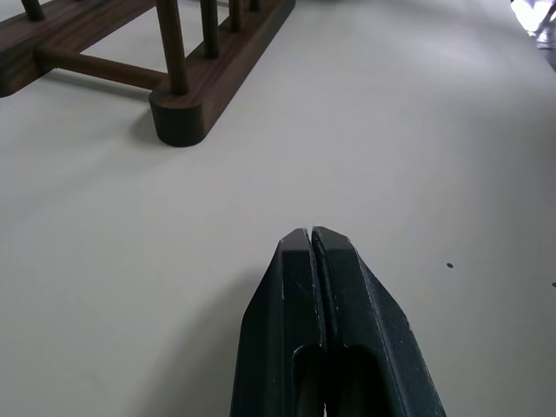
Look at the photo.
By my estimate, the surface at (199, 344) is 96 mm from the camera.
From where the picture was taken, the surface at (254, 53) is about 205 mm away.
Of the surface at (161, 372) and the surface at (153, 171), the more distant from the viewpoint is the surface at (153, 171).
The Euclidean distance from the surface at (161, 372) to the surface at (254, 53) measures 180 mm.
Going straight from the surface at (253, 317) to the surface at (199, 344) covers 39 mm.
